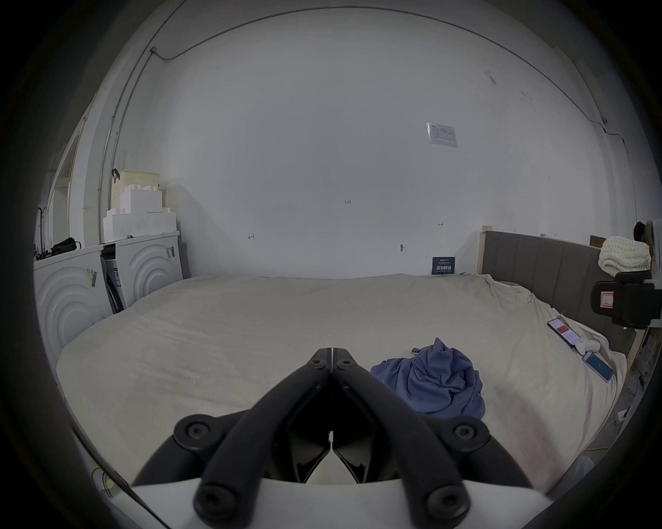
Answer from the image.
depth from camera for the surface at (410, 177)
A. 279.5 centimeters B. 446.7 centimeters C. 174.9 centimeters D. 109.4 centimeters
D

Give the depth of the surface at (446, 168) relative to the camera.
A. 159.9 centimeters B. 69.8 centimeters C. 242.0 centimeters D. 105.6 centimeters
D

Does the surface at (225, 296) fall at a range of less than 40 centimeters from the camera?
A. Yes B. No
B

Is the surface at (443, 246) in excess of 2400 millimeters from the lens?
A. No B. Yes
A

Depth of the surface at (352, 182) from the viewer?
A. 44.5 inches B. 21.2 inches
A

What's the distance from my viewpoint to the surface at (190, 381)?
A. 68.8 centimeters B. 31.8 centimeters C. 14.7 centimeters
B

